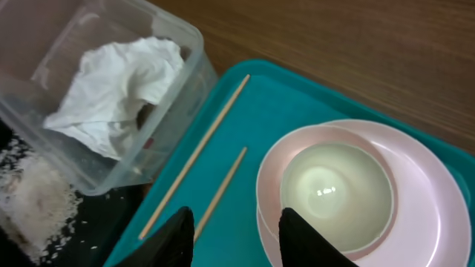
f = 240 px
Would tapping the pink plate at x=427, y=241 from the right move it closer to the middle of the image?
Yes
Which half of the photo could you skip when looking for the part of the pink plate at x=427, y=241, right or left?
Left
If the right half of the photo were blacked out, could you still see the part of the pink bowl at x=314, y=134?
No
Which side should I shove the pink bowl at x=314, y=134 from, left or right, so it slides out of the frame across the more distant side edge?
Right
